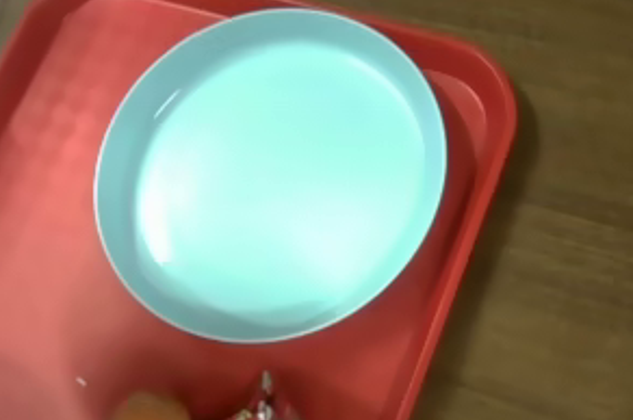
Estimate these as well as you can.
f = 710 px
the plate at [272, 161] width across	7 inches.
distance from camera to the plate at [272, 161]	15 inches.
